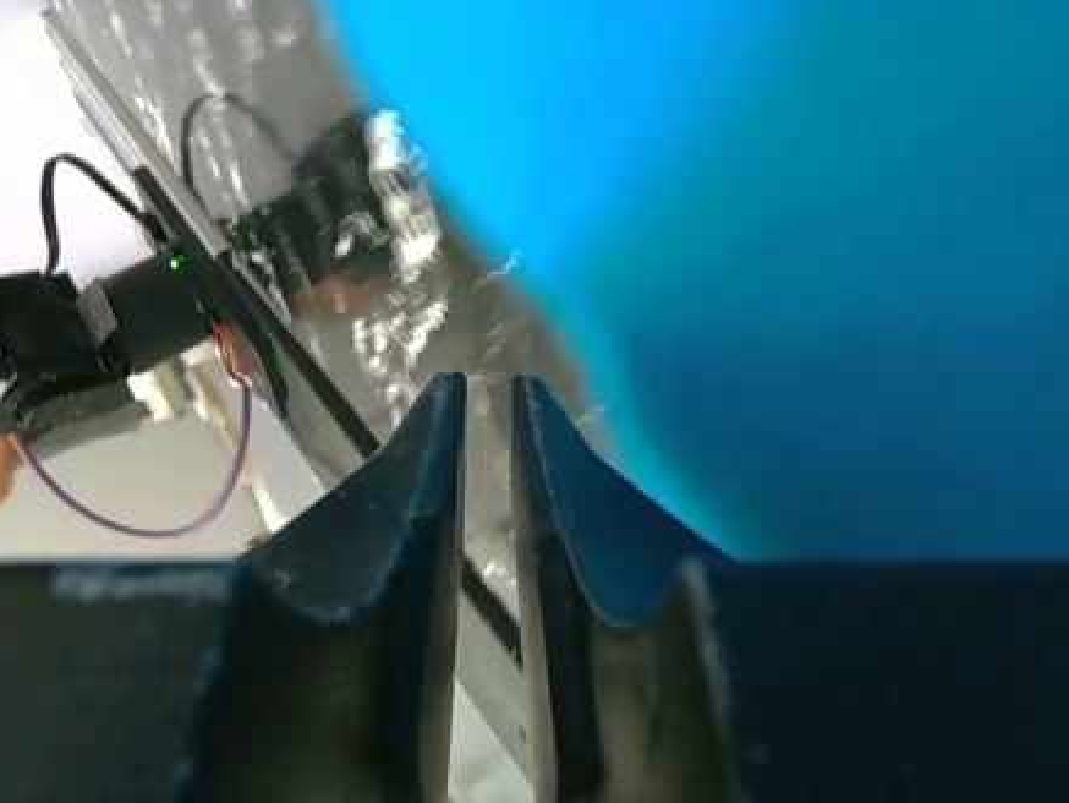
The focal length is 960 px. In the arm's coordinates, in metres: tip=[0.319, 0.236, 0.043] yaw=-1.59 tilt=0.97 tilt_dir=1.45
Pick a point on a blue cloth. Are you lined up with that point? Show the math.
Blue cloth: at (989, 167)
Spot straight below the gripper: (655, 295)
Error right in the image ≈ 0.043 m
Error up in the image ≈ 0.058 m
Image right, in the arm's axes = (cos(yaw), sin(yaw)) = (cos(-1.59), sin(-1.59)) = (-0.019, -1.000)
Image up, in the arm's axes = (-sin(yaw), cos(yaw)) = (1.000, -0.019)
Move = error right × image right + error up × image up = 0.043 × (-0.019, -1.000) + 0.058 × (1.000, -0.019) = (0.057, -0.044) m
New position = tip + move = (0.319, 0.236) + (0.057, -0.044) = (0.376, 0.192) m
Length of the move = √(0.057² + (-0.044)²) = 0.072 m
Lined up (within 0.02 m)? 0.072 ≥ 0.02, so no
